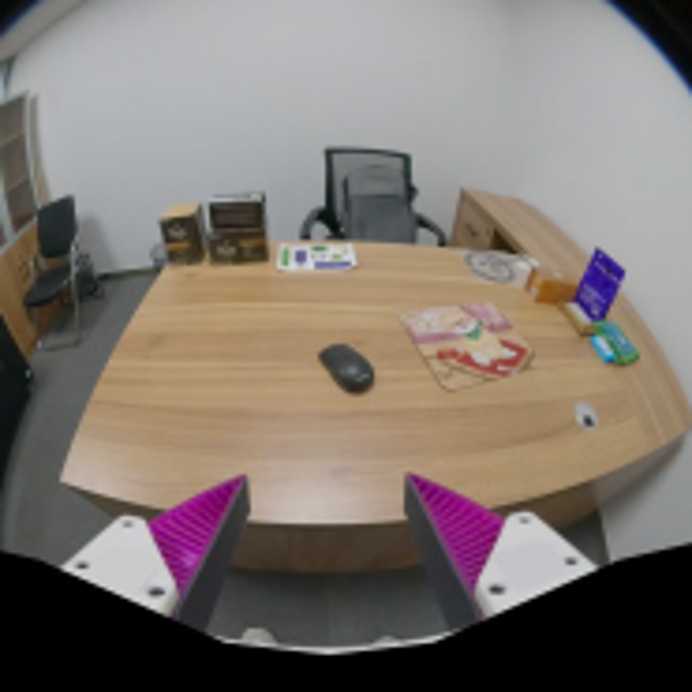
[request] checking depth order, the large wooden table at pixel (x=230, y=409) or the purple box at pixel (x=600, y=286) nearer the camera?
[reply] Pretty sure it's the large wooden table.
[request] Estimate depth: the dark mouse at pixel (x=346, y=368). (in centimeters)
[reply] Approximately 52.3 centimeters.
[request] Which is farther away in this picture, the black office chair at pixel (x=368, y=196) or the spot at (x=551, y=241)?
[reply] The black office chair at pixel (x=368, y=196) lies farther out.
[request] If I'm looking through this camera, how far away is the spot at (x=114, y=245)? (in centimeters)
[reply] About 183.0 centimeters from the camera.
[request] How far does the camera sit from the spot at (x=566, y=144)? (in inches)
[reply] About 43.1 inches from the camera.
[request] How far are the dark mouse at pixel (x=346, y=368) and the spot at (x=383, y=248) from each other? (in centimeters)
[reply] It comes to 48.6 centimeters.
